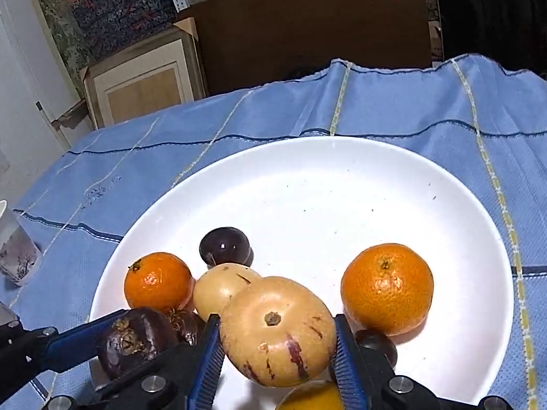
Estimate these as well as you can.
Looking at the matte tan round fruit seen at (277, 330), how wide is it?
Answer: roughly 3.7 cm
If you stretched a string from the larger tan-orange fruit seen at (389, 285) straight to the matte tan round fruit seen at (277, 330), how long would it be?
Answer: roughly 6.6 cm
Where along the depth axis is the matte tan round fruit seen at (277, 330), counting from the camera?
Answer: roughly 10.1 cm
